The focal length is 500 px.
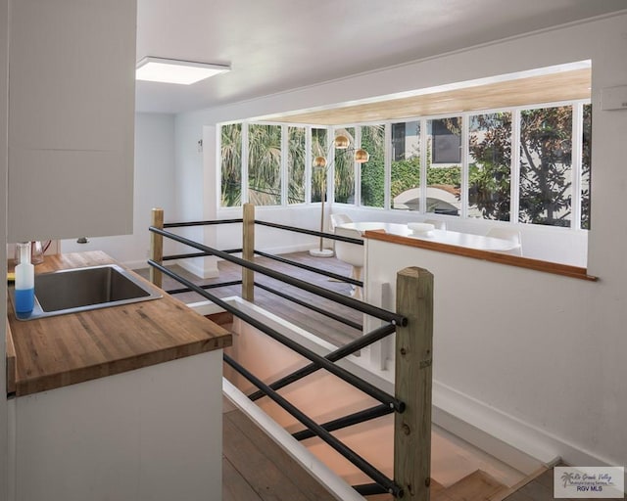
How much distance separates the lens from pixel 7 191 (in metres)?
1.35

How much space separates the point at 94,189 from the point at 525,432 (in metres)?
2.41

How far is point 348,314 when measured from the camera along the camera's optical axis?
16.6 feet

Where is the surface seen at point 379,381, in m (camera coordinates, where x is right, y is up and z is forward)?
(0.45, -0.88, 3.40)

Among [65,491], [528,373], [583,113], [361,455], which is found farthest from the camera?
[583,113]

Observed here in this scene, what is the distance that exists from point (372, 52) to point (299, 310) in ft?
9.03

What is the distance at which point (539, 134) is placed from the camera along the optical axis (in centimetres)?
584

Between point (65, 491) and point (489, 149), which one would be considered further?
point (489, 149)

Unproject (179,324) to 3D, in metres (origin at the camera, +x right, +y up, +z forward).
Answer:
(-0.49, -0.27, 1.83)

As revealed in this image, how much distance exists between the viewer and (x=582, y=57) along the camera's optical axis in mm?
2490

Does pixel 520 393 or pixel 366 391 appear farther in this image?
pixel 520 393

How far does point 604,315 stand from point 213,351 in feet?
5.93

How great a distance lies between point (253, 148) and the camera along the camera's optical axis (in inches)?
318

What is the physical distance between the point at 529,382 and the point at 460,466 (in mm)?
580

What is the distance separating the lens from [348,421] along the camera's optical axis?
6.67 feet

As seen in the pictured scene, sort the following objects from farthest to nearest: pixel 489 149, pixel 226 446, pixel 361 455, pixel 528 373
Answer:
pixel 489 149 → pixel 361 455 → pixel 528 373 → pixel 226 446

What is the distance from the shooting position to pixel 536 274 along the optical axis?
260cm

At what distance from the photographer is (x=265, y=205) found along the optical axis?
8.28 m

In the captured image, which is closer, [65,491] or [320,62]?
[65,491]

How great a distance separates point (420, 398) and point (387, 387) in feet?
6.46

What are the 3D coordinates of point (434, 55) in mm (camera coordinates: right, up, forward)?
(793, 1281, 3307)

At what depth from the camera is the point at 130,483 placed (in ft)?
5.26

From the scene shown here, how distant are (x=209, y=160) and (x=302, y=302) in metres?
3.55
